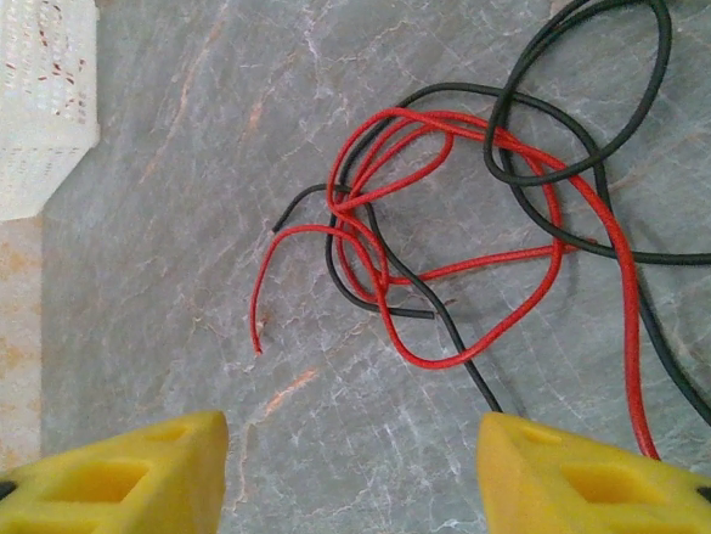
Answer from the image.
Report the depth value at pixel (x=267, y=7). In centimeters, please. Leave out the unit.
30.1
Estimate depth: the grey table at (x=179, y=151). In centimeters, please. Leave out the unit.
37.9
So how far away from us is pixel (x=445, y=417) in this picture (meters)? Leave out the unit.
0.194
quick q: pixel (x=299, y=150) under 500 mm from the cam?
Yes.
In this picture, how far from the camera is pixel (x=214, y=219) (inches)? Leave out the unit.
13.1
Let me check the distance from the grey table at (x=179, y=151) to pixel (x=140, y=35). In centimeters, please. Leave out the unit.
16.8
